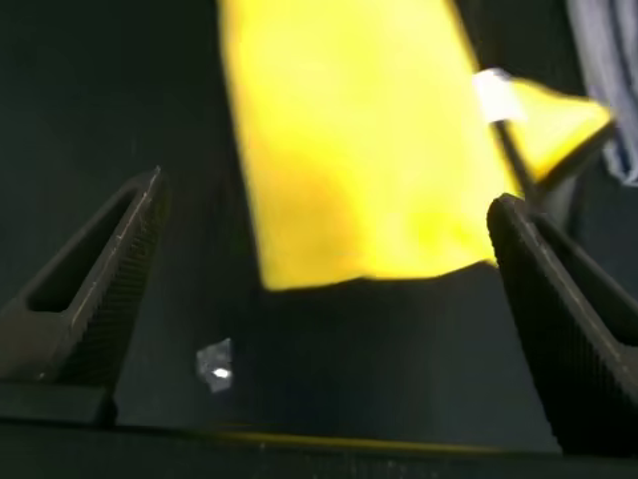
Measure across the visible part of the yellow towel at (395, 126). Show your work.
True size ≈ 11.6 cm
Edges: (241, 153), (481, 112)
Size in pixels = √((481 − 241)² + (153 − 112)²) = 243 px
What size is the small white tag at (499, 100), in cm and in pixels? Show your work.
True size ≈ 2.6 cm
Edges: (489, 70), (505, 119)
Size in pixels = √((505 − 489)² + (119 − 70)²) = 52 px
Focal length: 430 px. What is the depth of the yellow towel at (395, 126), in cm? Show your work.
Depth = focal length × true size / size in pixels = 430 × 11.6 / 243 = 20.5 cm
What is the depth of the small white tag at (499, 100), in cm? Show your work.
Depth = focal length × true size / size in pixels = 430 × 2.6 / 52 = 21.5 cm
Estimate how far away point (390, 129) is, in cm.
20.0
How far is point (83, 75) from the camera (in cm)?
19.4
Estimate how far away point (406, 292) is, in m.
0.255
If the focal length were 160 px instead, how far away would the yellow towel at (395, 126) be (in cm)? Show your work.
Depth = focal length × true size / size in pixels = 160 × 11.6 / 243 = 7.6 cm
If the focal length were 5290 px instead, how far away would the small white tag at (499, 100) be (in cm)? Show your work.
Depth = focal length × true size / size in pixels = 5290 × 2.6 / 52 = 264.5 cm
